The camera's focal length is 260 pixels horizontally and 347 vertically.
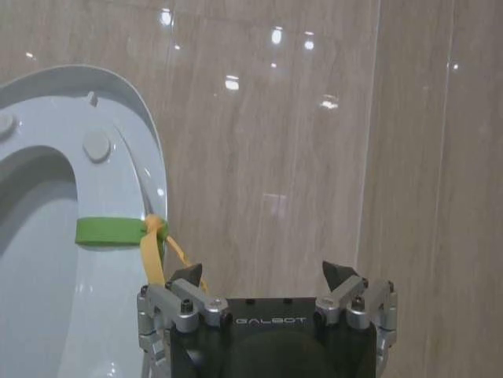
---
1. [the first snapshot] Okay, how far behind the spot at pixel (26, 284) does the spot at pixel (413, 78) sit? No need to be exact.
The gap is 4in.
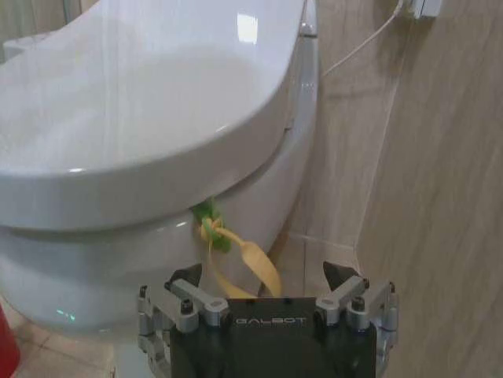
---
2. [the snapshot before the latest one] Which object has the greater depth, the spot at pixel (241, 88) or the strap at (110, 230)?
The spot at pixel (241, 88) sits farther back.
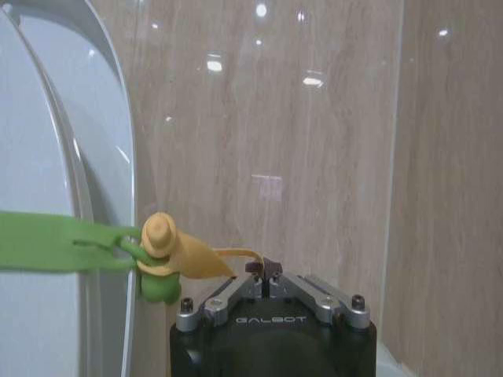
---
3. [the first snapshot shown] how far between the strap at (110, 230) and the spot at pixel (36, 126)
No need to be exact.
Estimated: 7in.
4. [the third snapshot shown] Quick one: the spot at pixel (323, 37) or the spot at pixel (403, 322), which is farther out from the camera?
the spot at pixel (323, 37)
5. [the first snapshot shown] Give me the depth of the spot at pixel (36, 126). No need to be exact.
Maybe 13in.
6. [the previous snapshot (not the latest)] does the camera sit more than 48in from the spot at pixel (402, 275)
No
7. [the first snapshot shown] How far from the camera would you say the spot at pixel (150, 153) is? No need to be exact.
About 12in from the camera.
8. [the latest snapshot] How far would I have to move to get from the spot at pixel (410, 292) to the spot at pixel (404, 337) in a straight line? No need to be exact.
The distance is about 2in.
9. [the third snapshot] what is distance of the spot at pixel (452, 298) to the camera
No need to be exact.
It's 12in away.
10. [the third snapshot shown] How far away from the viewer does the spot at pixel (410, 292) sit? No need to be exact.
I'd estimate 15in.
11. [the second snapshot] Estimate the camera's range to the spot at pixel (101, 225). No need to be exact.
Somewhere near 7in.
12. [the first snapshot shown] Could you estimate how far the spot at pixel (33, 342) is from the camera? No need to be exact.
That's 12in.
